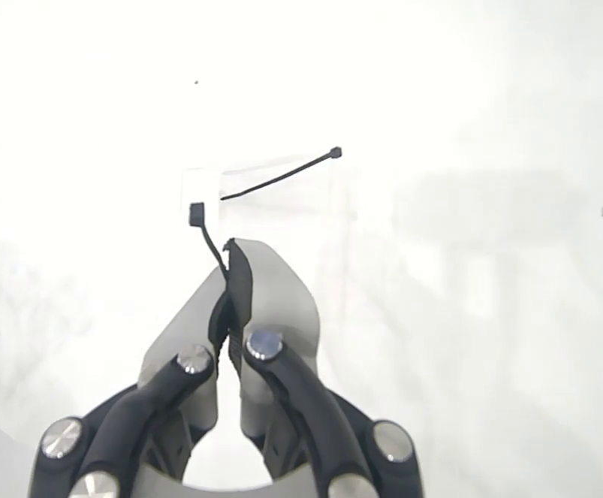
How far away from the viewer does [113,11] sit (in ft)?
0.892

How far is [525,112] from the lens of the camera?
0.188 m

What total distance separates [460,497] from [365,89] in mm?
224

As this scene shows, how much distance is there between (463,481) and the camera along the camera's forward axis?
0.602ft

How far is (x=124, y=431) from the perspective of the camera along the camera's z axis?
0.059 meters

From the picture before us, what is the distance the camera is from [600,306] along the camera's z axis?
17.4cm

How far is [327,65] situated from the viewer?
0.713 feet

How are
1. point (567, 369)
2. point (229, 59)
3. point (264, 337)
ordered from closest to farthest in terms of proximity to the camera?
point (264, 337) → point (567, 369) → point (229, 59)

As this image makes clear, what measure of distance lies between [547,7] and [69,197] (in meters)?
0.343

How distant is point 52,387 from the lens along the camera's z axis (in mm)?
277

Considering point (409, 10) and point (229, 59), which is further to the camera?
point (229, 59)

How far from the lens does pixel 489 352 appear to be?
185 mm

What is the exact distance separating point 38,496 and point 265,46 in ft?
0.830

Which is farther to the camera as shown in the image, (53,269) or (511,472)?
(53,269)

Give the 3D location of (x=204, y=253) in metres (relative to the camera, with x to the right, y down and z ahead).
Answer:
(-0.070, 0.004, 0.237)

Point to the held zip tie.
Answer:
(199, 222)

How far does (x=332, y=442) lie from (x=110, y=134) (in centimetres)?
29.7

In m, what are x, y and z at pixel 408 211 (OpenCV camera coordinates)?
(0.056, -0.019, 0.201)

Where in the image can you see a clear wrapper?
[202,180]
